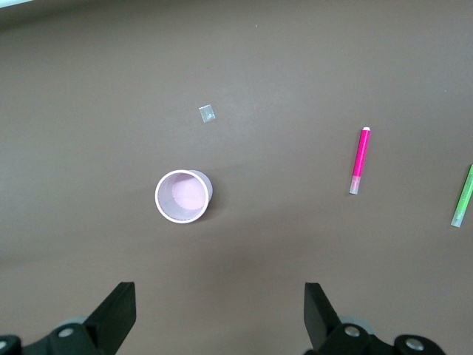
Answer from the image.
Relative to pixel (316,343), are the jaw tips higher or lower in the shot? Higher.
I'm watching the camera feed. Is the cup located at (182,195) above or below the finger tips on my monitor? Above.
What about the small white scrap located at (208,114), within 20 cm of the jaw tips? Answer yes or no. No.
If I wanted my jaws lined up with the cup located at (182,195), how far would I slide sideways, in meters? 0.099 m left.
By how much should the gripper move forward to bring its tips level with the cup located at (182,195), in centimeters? 39.3 cm.
